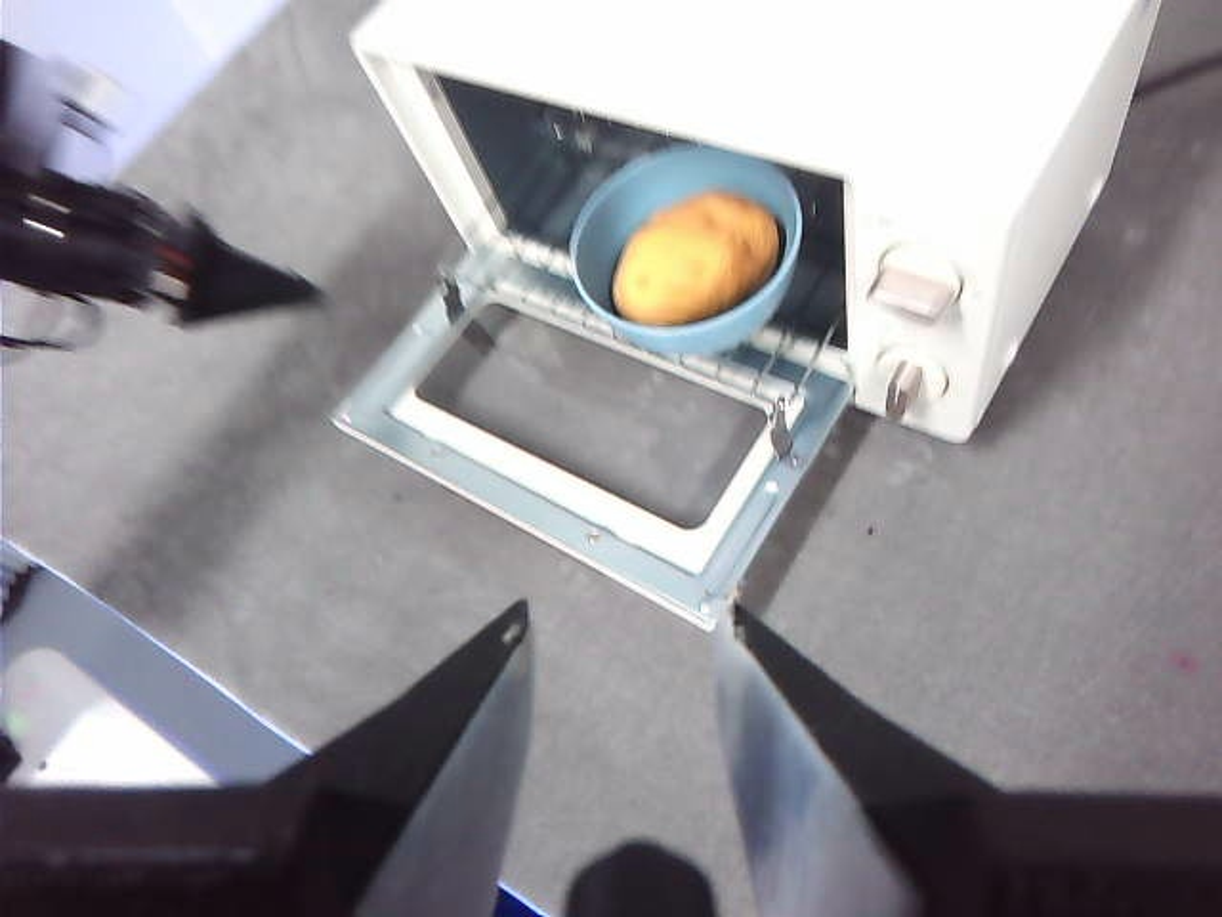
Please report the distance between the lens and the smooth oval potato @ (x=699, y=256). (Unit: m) Around 0.435 meters.
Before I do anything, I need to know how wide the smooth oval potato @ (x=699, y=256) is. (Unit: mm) The smooth oval potato @ (x=699, y=256): about 63 millimeters.
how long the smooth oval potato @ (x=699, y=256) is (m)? About 0.093 meters.
